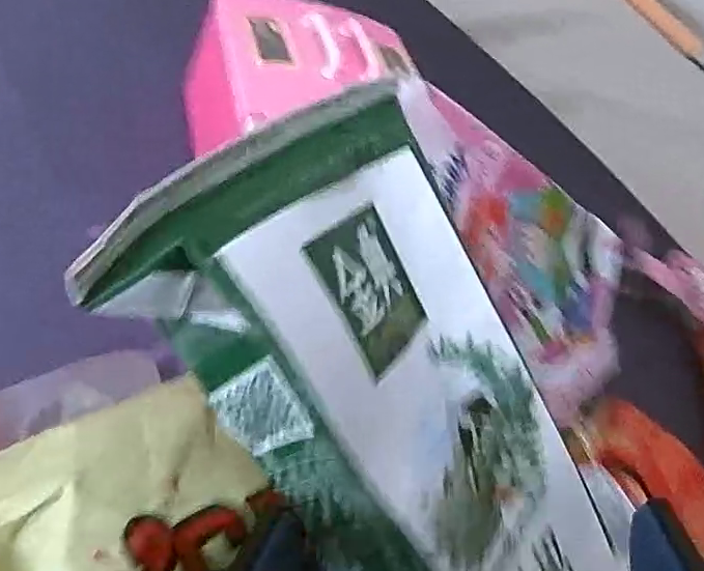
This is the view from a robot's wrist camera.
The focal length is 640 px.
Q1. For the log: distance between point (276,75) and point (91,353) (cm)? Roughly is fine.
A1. around 9cm

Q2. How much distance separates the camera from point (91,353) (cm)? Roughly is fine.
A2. around 16cm

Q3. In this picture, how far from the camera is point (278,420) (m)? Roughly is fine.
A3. around 0.10m

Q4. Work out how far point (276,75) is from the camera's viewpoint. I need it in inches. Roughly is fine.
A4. around 7in

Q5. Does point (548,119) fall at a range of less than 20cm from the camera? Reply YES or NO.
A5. NO

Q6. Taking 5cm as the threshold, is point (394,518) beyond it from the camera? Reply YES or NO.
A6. YES

